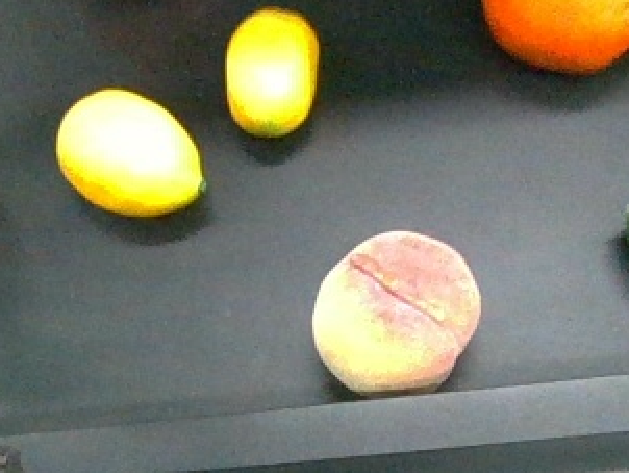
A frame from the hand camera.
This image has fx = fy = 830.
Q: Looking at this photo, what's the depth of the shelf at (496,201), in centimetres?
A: The camera is 47.1 cm from the shelf at (496,201).
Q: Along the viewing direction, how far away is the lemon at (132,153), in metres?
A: Somewhere near 0.456 m.
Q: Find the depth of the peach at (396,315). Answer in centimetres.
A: About 38.9 cm.
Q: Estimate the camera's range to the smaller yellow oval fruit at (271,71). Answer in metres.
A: The depth is 0.481 m.
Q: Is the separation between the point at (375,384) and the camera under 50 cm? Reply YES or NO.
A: YES
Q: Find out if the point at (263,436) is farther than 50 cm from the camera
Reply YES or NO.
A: NO
